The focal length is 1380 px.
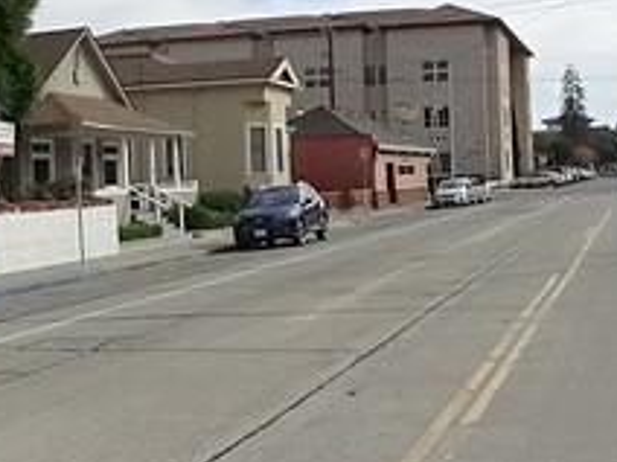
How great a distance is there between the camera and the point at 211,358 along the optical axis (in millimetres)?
13696

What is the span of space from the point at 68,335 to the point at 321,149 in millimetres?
56665

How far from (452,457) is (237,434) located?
1.79m

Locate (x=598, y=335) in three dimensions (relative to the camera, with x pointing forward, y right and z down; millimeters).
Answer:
(13819, 2911, 1071)

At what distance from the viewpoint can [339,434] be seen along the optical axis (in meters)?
9.36

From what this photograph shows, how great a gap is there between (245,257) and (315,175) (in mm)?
40118

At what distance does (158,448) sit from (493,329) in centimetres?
613

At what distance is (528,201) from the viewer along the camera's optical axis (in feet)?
226

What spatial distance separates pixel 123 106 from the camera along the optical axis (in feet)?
169

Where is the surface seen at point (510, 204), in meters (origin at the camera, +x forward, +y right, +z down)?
(65.32, 9.58, -1.20)

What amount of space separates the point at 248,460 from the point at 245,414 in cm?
169

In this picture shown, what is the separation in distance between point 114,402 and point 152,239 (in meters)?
31.2

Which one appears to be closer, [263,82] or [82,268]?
[82,268]

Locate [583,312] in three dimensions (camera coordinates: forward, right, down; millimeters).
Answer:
(16011, 3202, 967)

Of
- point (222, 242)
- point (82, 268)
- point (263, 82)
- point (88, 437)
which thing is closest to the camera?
point (88, 437)

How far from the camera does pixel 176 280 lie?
86.5 feet

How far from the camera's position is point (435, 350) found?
43.5ft

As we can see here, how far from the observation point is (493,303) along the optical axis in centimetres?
1752

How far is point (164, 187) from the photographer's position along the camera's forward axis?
2023 inches

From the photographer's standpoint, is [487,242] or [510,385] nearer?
[510,385]

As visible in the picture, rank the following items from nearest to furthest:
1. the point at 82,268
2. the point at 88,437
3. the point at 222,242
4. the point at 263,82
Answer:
the point at 88,437
the point at 82,268
the point at 222,242
the point at 263,82

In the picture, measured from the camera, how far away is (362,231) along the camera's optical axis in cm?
4522
